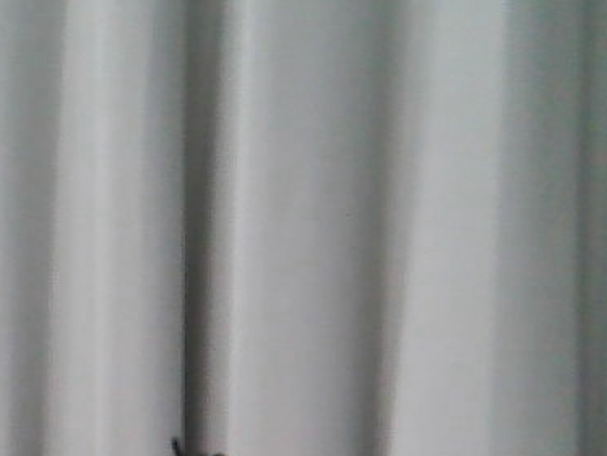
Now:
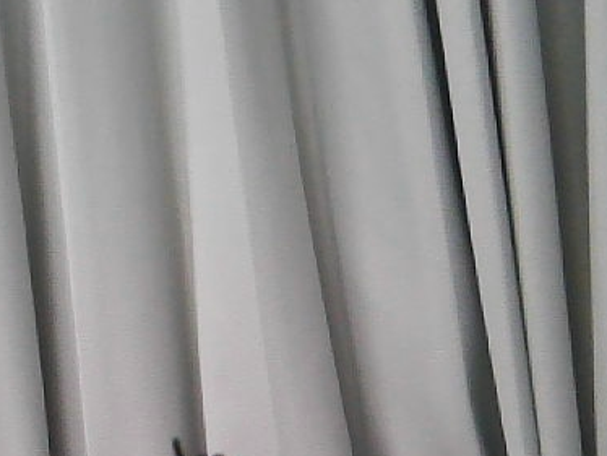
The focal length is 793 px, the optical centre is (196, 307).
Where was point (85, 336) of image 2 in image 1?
[239, 444]
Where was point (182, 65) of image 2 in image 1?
[416, 119]
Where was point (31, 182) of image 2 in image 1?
[195, 234]
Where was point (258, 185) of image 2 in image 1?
[505, 305]
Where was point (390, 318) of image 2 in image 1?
out of view
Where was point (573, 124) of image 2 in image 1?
out of view
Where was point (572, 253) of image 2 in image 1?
out of view
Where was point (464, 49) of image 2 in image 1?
out of view
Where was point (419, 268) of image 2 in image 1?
out of view
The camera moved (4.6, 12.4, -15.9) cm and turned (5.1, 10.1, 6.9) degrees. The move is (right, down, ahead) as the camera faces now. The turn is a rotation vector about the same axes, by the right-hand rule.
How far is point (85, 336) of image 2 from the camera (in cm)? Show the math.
Same point in image 1: (239, 444)
Lens distortion: small
Without the rotation = (239, 444) rotated by (-5.1, -10.1, -6.9) degrees = (119, 521)
Disparity in y = 521 - 336 = 185 px
Pixels from centre = 521 - 307 = 214 px
Depth = (focal length * move down - pixels from centre * move ahead) / disparity = (793 * 12.4 - 214 * (-15.9)) / 185 = (9833.2 - (-3402.6)) / 185 = 13235.8 / 185 = 71.5 cm
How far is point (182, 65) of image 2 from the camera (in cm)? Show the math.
Same point in image 1: (416, 119)
Lens distortion: small
Without the rotation = (416, 119) rotated by (-5.1, -10.1, -6.9) degrees = (250, 181)
Disparity in y = 181 - 65 = 116 px
Pixels from centre = 181 - 307 = -126 px
Depth = (focal length * move down - pixels from centre * move ahead) / disparity = (793 * 12.4 - (-126) * (-15.9)) / 116 = (9833.2 - 2003.4) / 116 = 7829.8 / 116 = 67.5 cm
